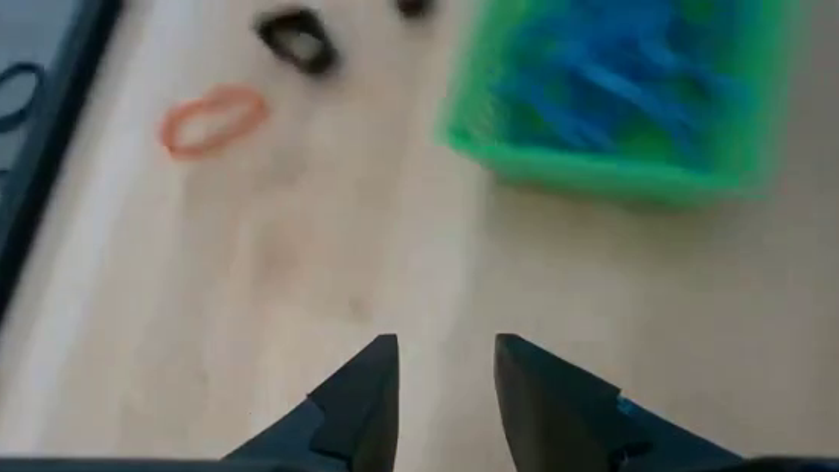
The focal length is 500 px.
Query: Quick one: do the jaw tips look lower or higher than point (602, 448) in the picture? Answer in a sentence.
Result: In the picture, the jaw tips appear higher than point (602, 448).
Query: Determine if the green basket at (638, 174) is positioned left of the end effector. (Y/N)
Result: N
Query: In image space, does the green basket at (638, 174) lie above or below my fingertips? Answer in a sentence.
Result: The green basket at (638, 174) appears above the fingertips in the photo.
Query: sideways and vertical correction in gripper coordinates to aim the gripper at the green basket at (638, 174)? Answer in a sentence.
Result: To center the green basket at (638, 174) on the tool axis, the gripper moves 2.9 inches to the right and 1.2 inches up.
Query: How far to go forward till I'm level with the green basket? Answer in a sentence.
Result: The green basket lies ahead of the gripper tips, along the gripper axis, by 3.2 inches.
